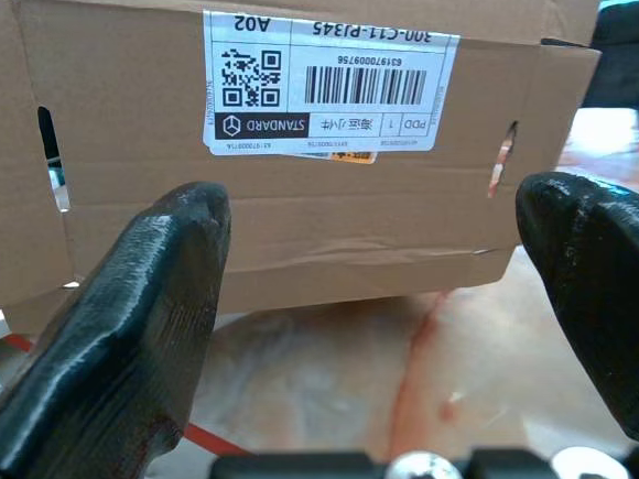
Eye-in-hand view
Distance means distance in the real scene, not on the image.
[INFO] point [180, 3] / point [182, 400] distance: 0.124 m
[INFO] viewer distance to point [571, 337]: 0.084 m
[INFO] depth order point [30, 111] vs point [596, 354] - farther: Point [30, 111]
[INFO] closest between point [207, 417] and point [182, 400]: Point [182, 400]
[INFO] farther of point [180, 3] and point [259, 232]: Point [259, 232]
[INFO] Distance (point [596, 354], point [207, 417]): 0.207 m
